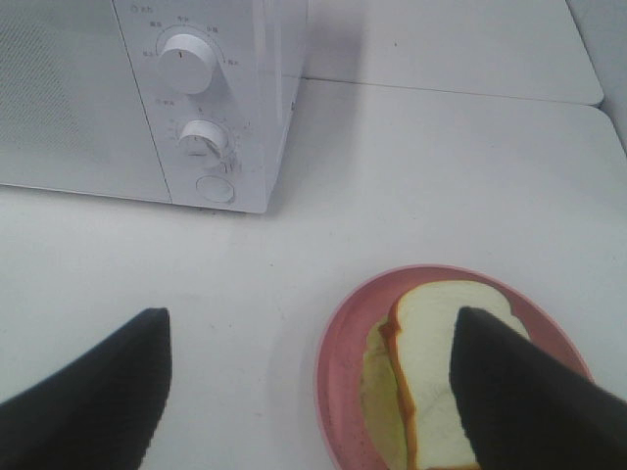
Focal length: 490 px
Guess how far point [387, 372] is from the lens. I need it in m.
About 0.365 metres.

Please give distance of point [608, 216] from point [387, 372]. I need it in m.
My estimate is 0.311 metres.

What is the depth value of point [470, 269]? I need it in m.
0.422 metres from the camera.

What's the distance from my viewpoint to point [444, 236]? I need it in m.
Maybe 0.484 metres.

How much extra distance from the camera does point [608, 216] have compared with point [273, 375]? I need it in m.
Roughly 0.120 metres.

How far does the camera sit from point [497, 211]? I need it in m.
0.508 metres, roughly.

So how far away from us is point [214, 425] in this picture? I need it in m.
Roughly 0.365 metres from the viewpoint.

